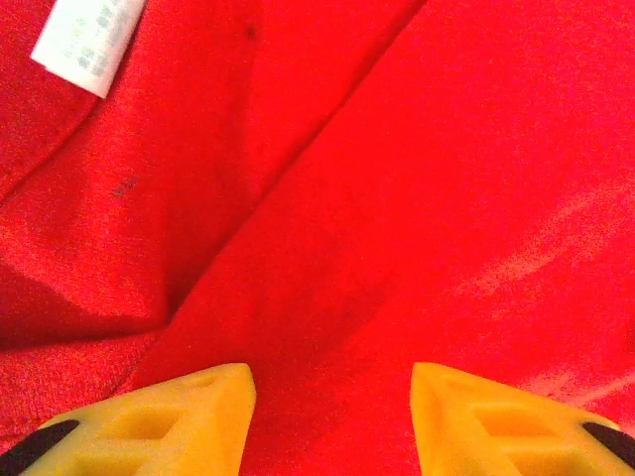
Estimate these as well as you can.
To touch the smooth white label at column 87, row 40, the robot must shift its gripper 0.045 m left, 0.074 m up and 0.012 m forward.
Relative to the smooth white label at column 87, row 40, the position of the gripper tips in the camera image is lower.
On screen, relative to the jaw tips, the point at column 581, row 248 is higher.
